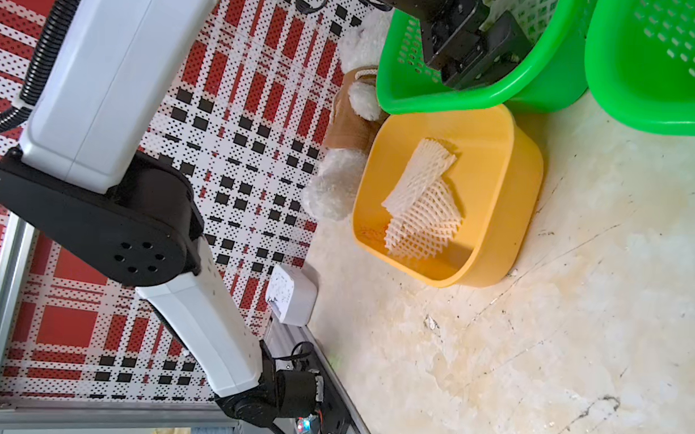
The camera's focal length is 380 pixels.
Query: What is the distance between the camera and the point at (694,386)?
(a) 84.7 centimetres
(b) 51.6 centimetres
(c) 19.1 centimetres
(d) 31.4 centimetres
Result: c
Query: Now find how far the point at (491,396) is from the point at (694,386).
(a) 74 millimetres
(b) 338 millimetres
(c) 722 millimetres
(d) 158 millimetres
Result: d
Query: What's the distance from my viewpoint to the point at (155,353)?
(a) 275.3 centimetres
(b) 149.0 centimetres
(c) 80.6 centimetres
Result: c
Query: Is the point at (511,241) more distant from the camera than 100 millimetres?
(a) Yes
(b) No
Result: a
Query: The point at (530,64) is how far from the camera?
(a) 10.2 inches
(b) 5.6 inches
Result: a
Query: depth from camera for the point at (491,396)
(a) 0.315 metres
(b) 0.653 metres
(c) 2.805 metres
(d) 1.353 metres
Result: a
